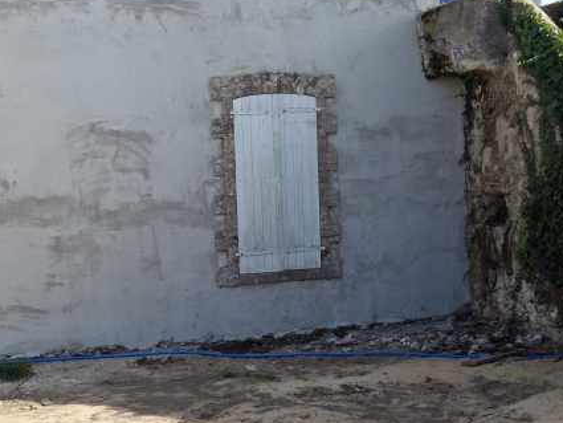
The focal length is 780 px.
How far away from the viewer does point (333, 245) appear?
7681 mm

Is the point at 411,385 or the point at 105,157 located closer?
the point at 411,385

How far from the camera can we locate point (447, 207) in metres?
8.02

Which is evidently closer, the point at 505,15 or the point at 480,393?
the point at 480,393

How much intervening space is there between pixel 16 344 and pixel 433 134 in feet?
14.7

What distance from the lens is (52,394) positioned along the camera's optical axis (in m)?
5.97

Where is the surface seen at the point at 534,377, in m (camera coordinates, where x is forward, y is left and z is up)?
(5.81, -1.84, -1.20)

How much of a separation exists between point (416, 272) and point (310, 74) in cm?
225

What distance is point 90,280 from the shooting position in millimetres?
7161

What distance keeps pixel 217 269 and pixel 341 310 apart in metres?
1.29

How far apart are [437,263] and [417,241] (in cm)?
31

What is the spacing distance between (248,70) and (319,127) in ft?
2.92

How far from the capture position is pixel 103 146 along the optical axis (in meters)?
7.12

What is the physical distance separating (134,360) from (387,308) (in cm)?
254

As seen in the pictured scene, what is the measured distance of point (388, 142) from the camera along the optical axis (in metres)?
7.80

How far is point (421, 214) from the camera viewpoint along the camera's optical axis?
7.93 m

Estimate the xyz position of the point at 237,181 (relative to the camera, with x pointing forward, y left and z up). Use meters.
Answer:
(7.39, 0.41, 0.29)

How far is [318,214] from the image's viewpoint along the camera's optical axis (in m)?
7.61

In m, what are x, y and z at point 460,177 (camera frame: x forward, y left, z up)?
(8.03, -1.83, 0.36)

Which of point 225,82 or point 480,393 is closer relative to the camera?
point 480,393

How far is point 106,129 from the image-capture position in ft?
23.4
